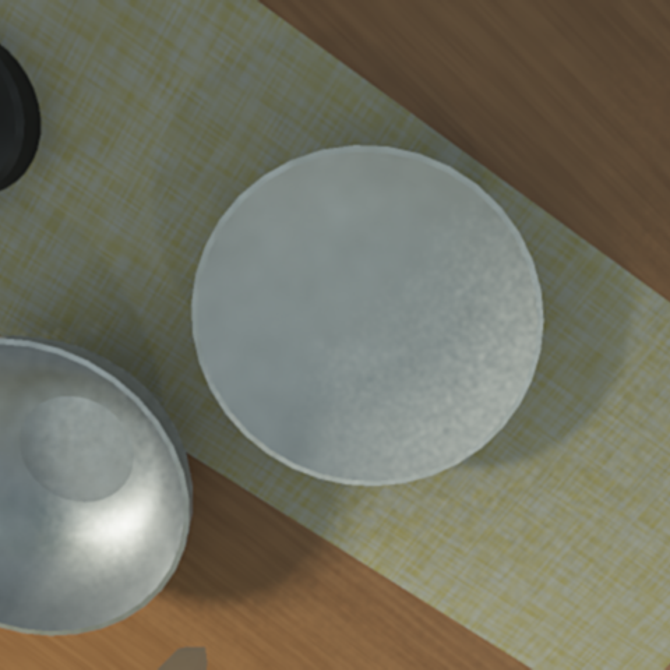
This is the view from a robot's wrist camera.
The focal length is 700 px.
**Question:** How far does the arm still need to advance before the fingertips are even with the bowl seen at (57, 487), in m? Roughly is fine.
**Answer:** 0.30 m

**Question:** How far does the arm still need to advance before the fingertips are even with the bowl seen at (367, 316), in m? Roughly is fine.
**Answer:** 0.29 m

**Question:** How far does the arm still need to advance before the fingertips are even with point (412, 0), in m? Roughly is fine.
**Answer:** 0.29 m

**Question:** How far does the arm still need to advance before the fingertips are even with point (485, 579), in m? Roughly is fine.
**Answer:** 0.30 m

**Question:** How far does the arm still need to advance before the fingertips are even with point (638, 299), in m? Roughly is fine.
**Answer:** 0.29 m

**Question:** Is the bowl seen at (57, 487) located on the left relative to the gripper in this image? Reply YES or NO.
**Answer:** YES

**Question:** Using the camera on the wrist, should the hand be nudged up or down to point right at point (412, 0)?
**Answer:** Up

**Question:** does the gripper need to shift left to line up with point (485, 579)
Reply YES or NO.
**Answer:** NO

